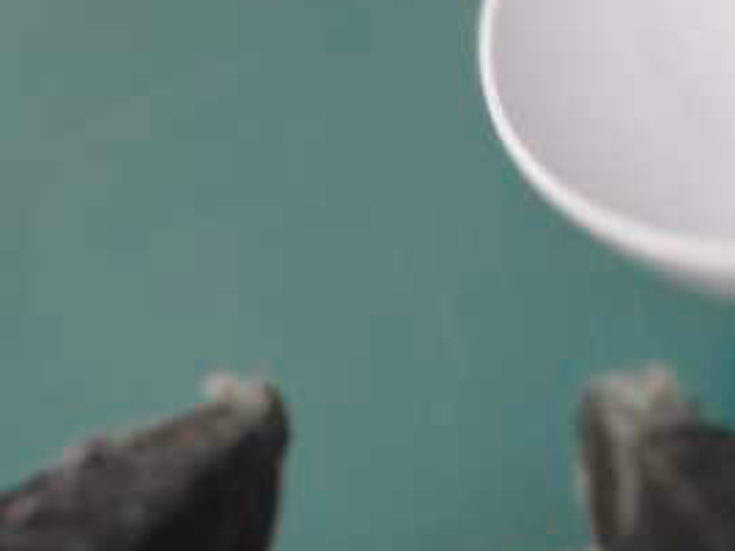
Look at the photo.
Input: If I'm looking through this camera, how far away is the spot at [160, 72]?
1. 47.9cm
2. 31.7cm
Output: 1.
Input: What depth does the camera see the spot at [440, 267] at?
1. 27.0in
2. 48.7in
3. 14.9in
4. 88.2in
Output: 3.
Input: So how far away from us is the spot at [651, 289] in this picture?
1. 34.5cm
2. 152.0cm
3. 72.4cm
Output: 1.
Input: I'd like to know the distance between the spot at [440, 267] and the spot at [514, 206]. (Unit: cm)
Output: 2.0cm.
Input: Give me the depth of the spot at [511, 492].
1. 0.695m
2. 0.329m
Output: 2.
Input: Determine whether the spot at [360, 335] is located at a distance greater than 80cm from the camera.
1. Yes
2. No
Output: 2.
